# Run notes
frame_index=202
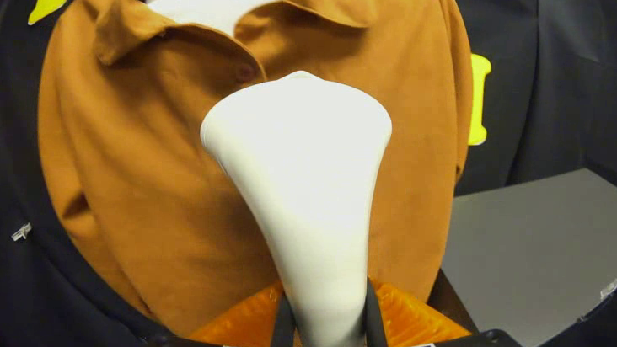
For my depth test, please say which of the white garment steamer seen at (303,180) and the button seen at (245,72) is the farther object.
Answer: The button.
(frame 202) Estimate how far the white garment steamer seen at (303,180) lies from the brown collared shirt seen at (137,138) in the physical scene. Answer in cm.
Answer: Approx. 16.3 cm.
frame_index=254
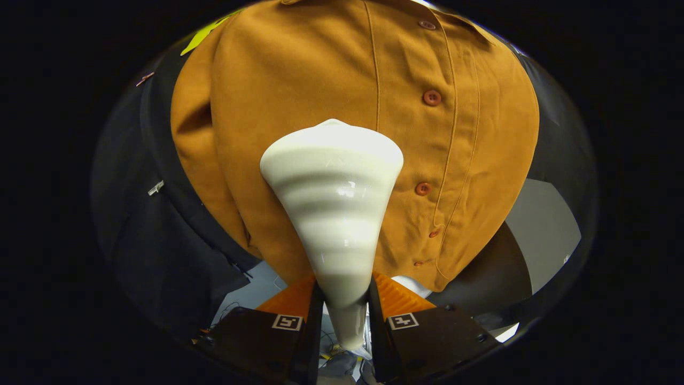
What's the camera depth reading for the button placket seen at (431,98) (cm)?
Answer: Approx. 10.2 cm.
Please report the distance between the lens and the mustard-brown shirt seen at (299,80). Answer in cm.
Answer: Approx. 9.0 cm.
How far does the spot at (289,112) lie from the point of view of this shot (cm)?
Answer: Approx. 10.5 cm.
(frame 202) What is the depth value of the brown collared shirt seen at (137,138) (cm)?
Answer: Approx. 19.2 cm.
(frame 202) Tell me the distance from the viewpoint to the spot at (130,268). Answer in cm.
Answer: Approx. 23.0 cm.
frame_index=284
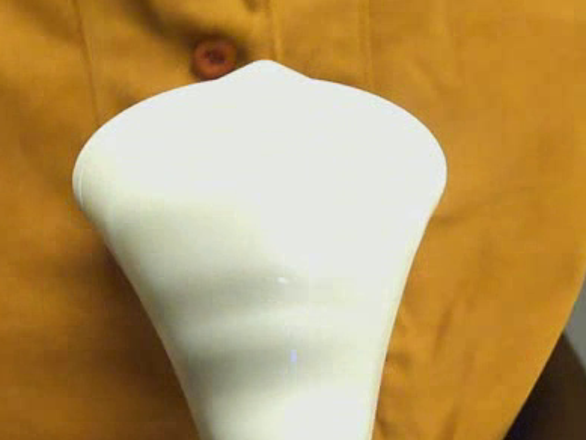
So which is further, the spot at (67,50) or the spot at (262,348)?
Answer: The spot at (67,50).
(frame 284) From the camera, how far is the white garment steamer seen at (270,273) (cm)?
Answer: Approx. 10.8 cm.
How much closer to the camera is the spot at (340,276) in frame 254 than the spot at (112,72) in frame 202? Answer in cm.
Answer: 5.7 cm.
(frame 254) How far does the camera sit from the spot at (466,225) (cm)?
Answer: Approx. 19.4 cm.
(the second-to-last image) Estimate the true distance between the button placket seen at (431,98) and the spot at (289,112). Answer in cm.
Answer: Approx. 10.8 cm.
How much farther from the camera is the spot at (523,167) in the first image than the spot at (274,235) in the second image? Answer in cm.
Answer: 64.3 cm.
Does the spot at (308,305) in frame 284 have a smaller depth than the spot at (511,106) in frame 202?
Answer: Yep.
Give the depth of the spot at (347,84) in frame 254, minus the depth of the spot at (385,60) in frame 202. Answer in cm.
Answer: -9.3 cm.
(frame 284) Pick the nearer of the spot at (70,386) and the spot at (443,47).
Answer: The spot at (443,47).
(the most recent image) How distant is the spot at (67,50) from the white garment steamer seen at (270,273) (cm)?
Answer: Approx. 11.4 cm.
